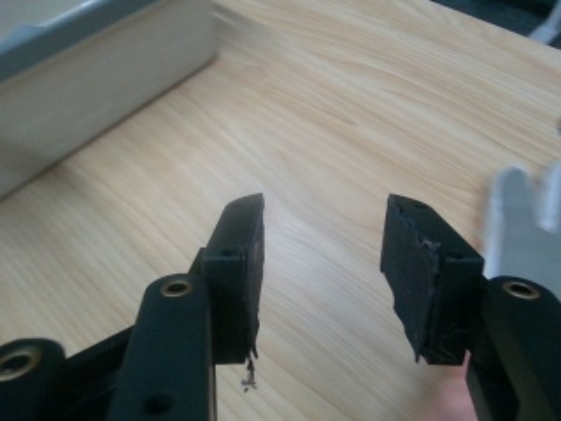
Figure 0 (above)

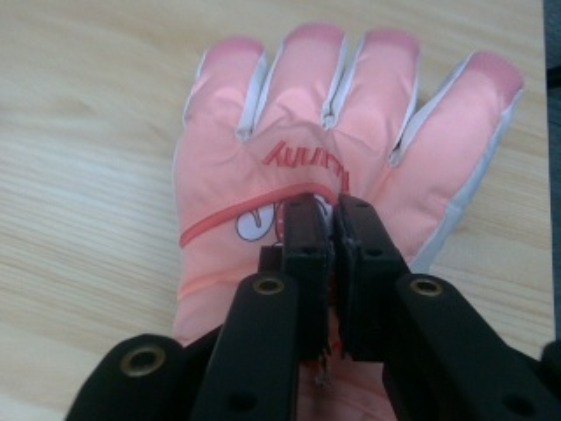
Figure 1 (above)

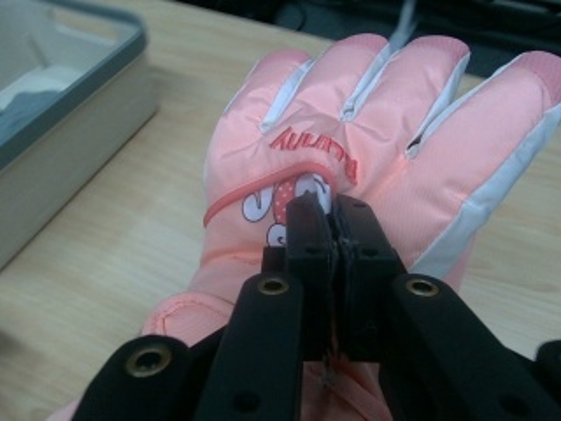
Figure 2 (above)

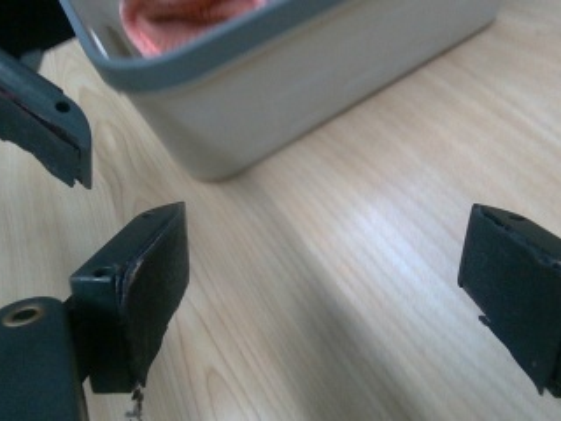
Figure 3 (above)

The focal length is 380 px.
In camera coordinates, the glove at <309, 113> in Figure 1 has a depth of 159 mm.
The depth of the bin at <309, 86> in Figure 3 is 208 mm.
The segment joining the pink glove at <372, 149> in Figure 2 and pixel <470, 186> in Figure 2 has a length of 36 mm.
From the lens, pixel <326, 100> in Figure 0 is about 301 mm away.
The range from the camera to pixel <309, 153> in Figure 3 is 229 mm.
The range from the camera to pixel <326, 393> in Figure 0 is 186 mm.
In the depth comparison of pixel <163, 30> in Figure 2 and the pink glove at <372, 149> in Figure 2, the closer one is the pink glove at <372, 149> in Figure 2.
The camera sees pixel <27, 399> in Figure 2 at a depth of 241 mm.
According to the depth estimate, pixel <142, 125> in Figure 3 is 277 mm from the camera.
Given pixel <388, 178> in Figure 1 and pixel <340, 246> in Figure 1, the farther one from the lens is pixel <388, 178> in Figure 1.
